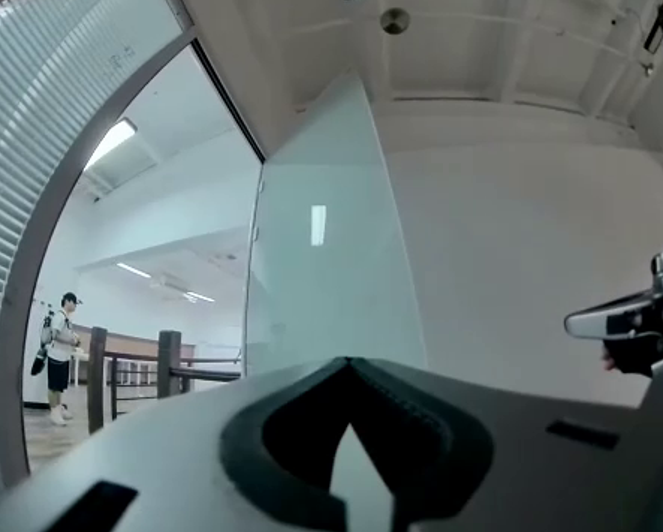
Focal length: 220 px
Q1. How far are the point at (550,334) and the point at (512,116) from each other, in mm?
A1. 2330 millimeters

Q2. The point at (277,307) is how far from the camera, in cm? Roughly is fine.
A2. 87 centimeters

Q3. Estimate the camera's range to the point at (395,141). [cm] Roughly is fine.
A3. 183 centimeters

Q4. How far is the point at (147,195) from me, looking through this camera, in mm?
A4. 2502 millimeters

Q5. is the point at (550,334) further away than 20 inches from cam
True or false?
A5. true

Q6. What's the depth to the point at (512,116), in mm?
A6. 1717 millimeters

